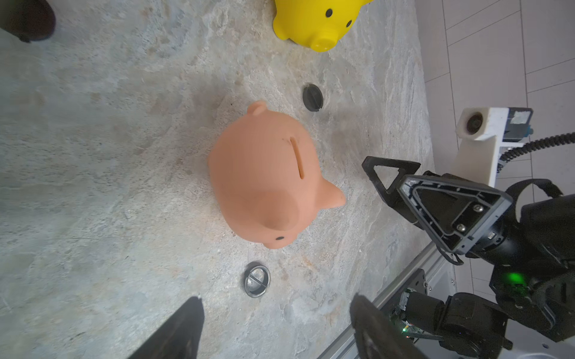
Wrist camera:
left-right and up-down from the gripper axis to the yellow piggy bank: 2 inches right and 6 inches up
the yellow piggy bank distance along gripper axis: 9 inches
